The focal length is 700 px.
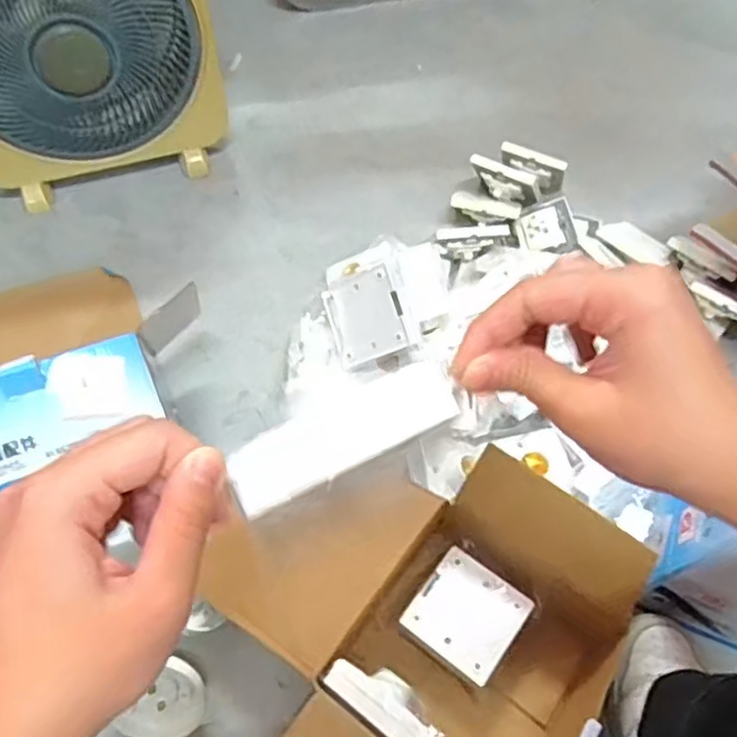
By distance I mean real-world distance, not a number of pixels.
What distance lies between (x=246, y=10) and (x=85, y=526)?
107.8cm

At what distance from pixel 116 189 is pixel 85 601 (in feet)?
2.667

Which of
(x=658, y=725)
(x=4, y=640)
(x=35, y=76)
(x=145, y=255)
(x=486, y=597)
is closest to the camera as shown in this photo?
(x=4, y=640)

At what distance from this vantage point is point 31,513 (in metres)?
0.190

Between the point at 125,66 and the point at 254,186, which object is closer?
the point at 125,66

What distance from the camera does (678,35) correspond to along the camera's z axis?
3.742ft

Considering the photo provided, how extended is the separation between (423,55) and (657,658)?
0.944 m

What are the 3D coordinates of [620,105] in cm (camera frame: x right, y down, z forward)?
(37.8, -39.5, 104.6)

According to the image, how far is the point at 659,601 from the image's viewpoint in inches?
25.17

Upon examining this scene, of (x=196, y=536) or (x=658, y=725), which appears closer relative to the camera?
(x=196, y=536)

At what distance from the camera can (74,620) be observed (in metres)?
0.186

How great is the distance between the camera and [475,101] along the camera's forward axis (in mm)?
1144

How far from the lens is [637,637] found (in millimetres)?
600

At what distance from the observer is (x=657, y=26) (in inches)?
45.22

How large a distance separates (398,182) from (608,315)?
0.786m

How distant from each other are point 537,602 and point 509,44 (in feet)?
3.009

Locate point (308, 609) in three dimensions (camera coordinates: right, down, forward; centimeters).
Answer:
(-4.9, 19.7, 57.2)

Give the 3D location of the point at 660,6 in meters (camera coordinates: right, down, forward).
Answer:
(0.484, -0.600, 1.155)

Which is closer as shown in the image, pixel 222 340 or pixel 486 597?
pixel 486 597

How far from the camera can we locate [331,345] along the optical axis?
722mm

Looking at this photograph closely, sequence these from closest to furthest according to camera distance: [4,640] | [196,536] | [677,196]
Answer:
1. [4,640]
2. [196,536]
3. [677,196]

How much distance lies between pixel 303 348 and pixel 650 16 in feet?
2.908

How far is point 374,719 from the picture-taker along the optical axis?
1.681ft
